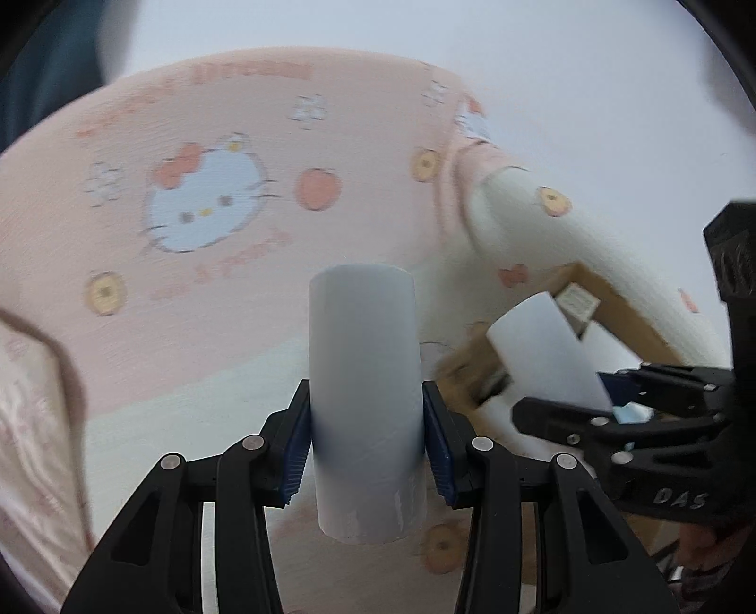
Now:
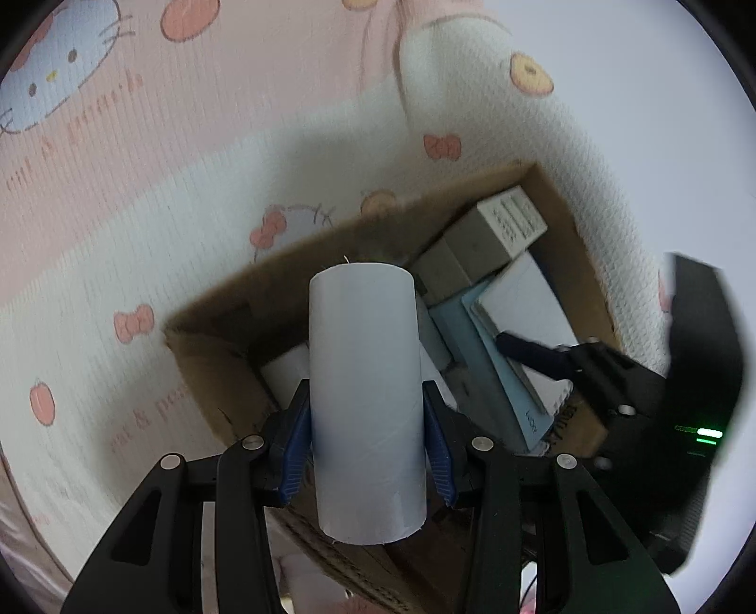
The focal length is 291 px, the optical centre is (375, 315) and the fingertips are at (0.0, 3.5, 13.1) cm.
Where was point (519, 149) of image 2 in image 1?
[563, 257]
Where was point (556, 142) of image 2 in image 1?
[584, 242]
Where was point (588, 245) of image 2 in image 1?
[626, 297]
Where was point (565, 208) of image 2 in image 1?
[604, 281]
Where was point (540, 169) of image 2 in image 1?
[581, 264]
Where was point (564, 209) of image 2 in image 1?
[604, 283]
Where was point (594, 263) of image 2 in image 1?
[635, 307]
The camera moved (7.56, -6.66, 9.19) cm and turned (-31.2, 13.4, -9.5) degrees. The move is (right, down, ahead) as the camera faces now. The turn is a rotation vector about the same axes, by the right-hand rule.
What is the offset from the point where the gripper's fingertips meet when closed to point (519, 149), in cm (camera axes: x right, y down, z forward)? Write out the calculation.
Match in image 1: (563, 257)
Lens distortion: too large to triangulate
Depth ≈ 22.2 cm
Right of the camera ≈ 13.9 cm
Down from the camera ≈ -16.1 cm
Offset = (right, down, depth) - fingertips = (13.9, -16.1, 22.2) - (0.0, 3.5, 13.1) = (13.9, -19.6, 9.1) cm
Would the fingertips close on that exact spot? no
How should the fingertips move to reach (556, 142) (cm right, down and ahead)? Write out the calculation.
Match in image 1: (584, 242)
Lens distortion: too large to triangulate
Depth ≈ 19.2 cm
Right of the camera ≈ 16.6 cm
Down from the camera ≈ -15.8 cm
Offset = (right, down, depth) - fingertips = (16.6, -15.8, 19.2) - (0.0, 3.5, 13.1) = (16.6, -19.3, 6.1) cm
Would the fingertips close on that exact spot? no
